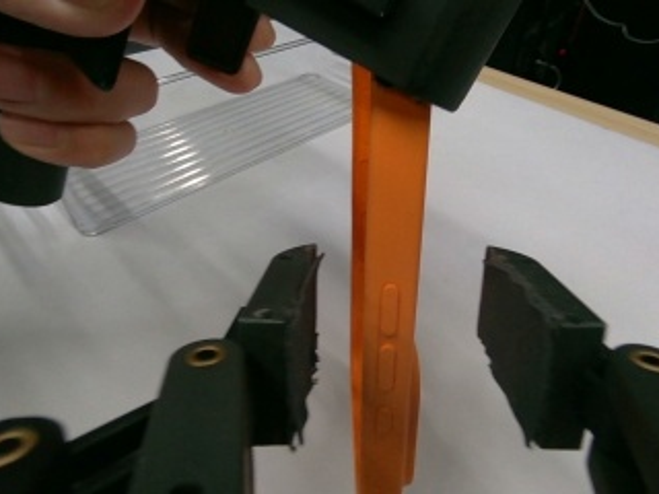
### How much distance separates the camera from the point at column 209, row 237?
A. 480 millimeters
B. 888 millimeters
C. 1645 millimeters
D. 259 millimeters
D

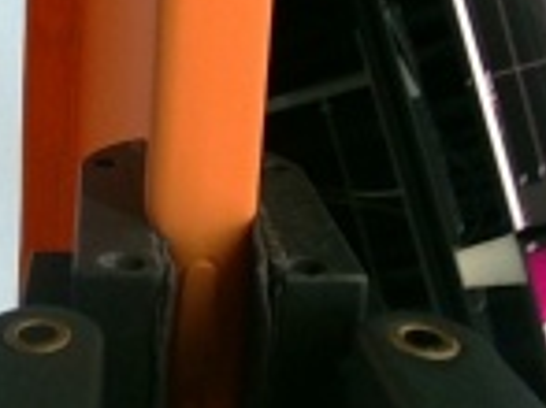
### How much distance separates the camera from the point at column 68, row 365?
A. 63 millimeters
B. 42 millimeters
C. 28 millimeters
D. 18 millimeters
A

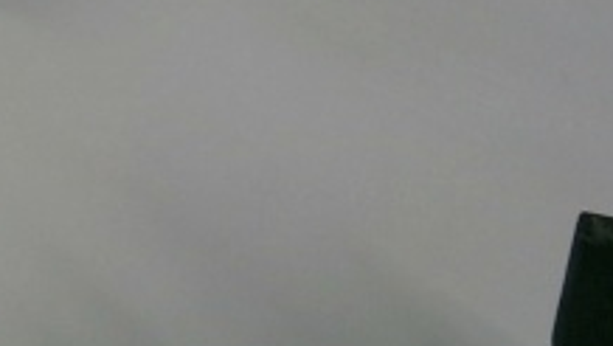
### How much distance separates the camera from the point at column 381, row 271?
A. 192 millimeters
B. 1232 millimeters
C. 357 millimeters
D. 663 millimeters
A

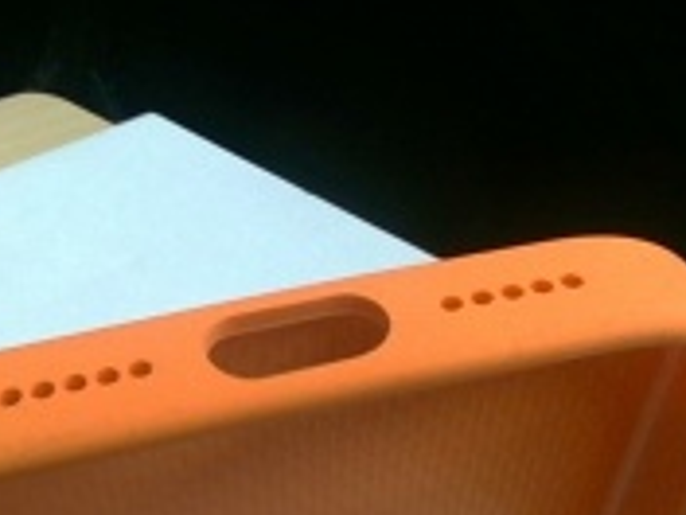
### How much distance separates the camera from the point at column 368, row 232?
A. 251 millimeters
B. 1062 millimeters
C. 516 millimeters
C

